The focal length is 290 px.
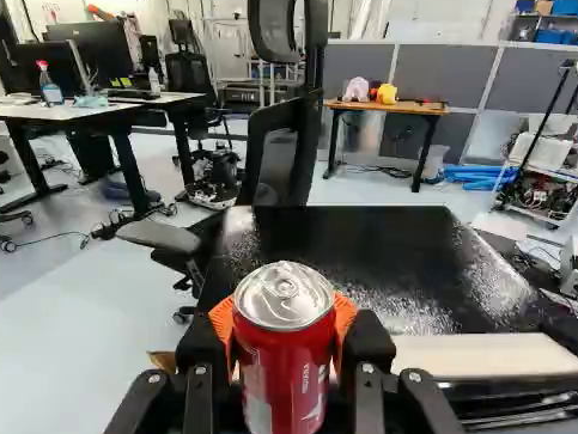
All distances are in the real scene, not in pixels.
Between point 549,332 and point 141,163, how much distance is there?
12.405 ft

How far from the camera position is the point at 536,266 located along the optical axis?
1.202 meters

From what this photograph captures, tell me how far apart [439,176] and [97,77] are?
121.32 inches

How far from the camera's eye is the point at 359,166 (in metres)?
3.454

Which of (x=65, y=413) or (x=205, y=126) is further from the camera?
(x=205, y=126)

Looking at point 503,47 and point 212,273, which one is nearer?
point 212,273

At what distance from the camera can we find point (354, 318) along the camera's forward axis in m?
0.155

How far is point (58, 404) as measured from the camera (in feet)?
3.066

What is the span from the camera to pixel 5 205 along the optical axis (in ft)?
7.700

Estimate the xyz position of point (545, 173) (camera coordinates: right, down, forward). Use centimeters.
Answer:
(192.7, -31.6, 223.0)

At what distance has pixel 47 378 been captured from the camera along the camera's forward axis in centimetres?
102.5

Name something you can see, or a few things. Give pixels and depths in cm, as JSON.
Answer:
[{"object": "pale strip", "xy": [491, 358], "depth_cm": 29.1}, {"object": "red can", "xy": [285, 373], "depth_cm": 13.4}, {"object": "black office chair", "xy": [287, 132], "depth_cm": 72.2}]

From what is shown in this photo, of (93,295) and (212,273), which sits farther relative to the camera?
(93,295)

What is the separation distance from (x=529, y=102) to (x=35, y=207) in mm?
4372

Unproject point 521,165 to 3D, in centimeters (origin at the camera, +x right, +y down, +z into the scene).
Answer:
(174.0, -37.6, 223.5)

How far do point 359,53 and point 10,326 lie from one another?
3.174 m

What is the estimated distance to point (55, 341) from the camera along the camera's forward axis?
3.883 feet

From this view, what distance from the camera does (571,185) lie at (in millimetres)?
2161
